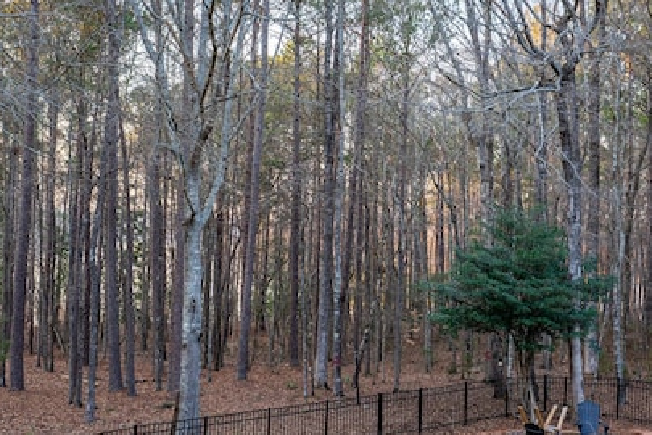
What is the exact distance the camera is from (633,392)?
19.6 m

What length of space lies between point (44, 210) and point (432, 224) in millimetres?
18017

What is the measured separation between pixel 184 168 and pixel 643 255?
2578 cm

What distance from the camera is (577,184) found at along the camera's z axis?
1523 cm

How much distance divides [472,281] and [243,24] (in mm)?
6345

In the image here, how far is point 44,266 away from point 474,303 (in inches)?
797

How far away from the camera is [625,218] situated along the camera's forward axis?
79.5ft

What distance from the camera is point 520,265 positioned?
14.5 metres

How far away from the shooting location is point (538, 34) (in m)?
23.0

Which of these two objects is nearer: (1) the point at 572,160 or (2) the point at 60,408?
(1) the point at 572,160

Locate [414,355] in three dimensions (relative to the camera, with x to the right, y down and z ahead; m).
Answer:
(3.68, 5.73, 32.27)

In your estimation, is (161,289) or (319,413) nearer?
(319,413)

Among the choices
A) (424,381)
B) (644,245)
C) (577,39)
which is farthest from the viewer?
(644,245)

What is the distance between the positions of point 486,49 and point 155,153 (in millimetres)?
9784

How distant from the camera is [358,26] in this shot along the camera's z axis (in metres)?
23.7

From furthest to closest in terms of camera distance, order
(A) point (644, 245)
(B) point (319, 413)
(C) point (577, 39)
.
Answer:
(A) point (644, 245) → (B) point (319, 413) → (C) point (577, 39)

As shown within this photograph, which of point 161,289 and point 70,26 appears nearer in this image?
point 70,26

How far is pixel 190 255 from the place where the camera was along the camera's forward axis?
1303cm

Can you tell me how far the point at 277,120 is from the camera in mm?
27855

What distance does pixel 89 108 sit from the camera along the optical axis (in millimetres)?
19614

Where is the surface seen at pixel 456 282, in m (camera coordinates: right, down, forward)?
(2.47, 1.23, 14.68)

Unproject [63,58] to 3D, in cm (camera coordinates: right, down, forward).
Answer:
(-610, -369, 1741)

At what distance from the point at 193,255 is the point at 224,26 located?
388cm
